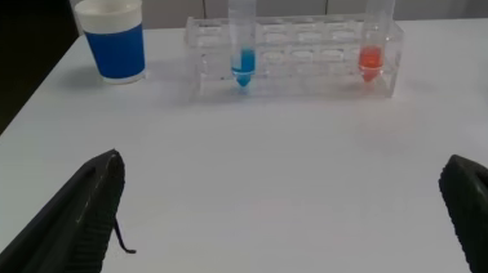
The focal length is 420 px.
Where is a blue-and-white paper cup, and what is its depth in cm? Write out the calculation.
Pixel: (116, 23)
Edge pixels: (88, 40), (142, 37)
Size in the image = √((142 - 88)² + (40 - 37)²) = 54 px
Physical size ≈ 6.3 cm
Depth = focal length · physical size / size in the image = 420 · 6.3 / 54 = 49.0 cm
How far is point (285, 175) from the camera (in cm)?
38.0
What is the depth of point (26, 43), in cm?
256.9
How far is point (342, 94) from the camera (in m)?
0.485
